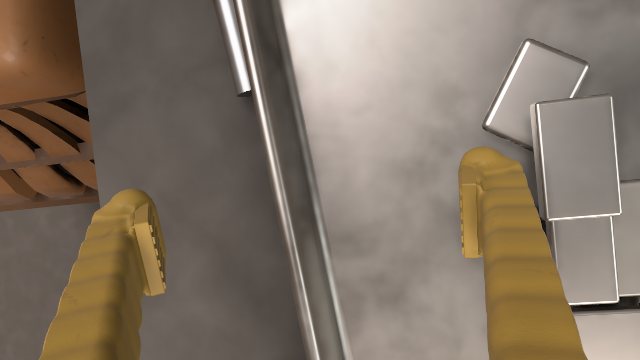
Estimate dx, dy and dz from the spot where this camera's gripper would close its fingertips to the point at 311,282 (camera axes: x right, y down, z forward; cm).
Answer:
(0.1, 4.1, 2.0)

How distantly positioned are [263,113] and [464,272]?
0.484ft

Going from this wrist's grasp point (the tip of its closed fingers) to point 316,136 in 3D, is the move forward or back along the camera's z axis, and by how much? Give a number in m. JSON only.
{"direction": "forward", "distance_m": 0.057}

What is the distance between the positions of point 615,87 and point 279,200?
0.628 feet

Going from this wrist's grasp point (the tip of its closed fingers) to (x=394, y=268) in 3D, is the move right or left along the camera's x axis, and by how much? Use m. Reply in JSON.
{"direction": "right", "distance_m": 0.049}

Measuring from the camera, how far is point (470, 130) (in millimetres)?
275

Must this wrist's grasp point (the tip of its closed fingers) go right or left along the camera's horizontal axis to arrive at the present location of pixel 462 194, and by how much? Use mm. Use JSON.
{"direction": "right", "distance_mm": 61}

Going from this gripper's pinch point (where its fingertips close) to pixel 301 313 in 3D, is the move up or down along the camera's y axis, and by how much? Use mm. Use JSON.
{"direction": "down", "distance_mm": 54}

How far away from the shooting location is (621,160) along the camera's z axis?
263mm

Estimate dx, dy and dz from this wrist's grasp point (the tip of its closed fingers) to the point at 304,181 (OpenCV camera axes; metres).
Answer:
(-0.004, -0.012, 0.053)

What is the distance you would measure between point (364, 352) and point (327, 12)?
0.673 ft

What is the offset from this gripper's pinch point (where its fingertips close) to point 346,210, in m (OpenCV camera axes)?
(0.021, 0.005, 0.056)

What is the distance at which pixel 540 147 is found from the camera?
236mm

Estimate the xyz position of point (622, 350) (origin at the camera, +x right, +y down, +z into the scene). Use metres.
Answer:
(0.150, 0.084, 0.239)

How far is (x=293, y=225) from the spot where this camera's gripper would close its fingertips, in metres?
0.015

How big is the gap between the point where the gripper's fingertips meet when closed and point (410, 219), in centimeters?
7.8

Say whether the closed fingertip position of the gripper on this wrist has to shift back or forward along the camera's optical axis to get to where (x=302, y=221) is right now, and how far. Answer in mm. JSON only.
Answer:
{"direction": "forward", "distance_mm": 27}

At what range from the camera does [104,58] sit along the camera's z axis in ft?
1.038

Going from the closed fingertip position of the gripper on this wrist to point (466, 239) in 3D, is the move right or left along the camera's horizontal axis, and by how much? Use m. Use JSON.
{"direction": "right", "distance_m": 0.065}

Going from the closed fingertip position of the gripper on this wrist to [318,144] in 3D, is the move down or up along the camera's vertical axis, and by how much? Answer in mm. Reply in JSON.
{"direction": "up", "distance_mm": 35}
